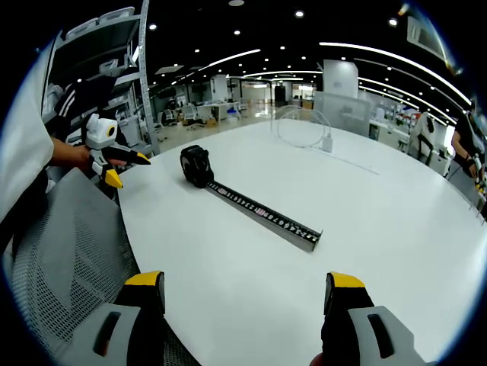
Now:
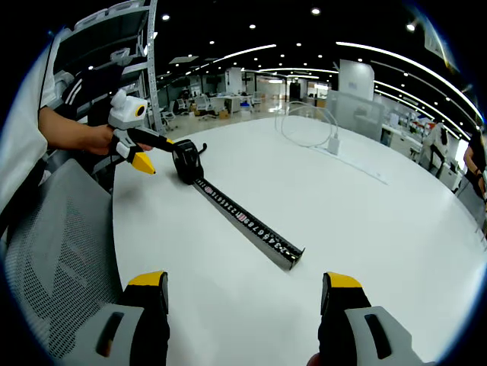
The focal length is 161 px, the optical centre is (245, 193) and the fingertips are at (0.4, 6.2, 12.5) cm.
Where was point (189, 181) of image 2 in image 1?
[201, 185]
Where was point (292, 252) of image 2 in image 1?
[313, 235]
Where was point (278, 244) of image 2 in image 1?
[299, 230]
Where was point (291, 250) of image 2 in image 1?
[311, 234]
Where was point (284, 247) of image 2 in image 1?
[304, 232]
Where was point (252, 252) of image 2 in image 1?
[273, 241]
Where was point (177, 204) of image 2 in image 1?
[189, 207]
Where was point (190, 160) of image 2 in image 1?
[202, 164]
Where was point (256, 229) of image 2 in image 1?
[276, 221]
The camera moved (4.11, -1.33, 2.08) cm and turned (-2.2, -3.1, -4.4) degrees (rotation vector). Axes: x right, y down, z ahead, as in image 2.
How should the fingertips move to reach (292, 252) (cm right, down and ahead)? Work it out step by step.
Same point in image 1: (313, 235)
Lens distortion: too large to triangulate
Depth by eye ≈ 17.7 cm
Right of the camera ≈ 5.6 cm
Down from the camera ≈ 6.9 cm
From the fingertips = (right, down, depth) - fingertips = (5.6, 6.9, 17.7) - (0.4, 6.2, 12.5) = (5.2, 0.7, 5.2) cm
Between the fingers? no
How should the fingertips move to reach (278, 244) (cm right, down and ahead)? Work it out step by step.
Same point in image 1: (299, 230)
Lens distortion: small
Corrected for the turn = (299, 230) rotated by (2.2, 3.1, 4.4) degrees = (306, 229)
Parallax in x = 306 - 278 = 28 px
Pixels from centre = 306 - 245 = 61 px
Depth = (focal length · move right - pixels from centre · move ahead) / parallax = (161 · 4.11 - 61 · 2.08) / 28 = (661.71 - 126.88) / 28 = 534.83 / 28 = 19.1 cm
Right of the camera ≈ 4.1 cm
Down from the camera ≈ 6.3 cm
From the fingertips = (right, down, depth) - fingertips = (4.1, 6.3, 19.1) - (0.4, 6.2, 12.5) = (3.7, 0.1, 6.6) cm
Between the fingers? no
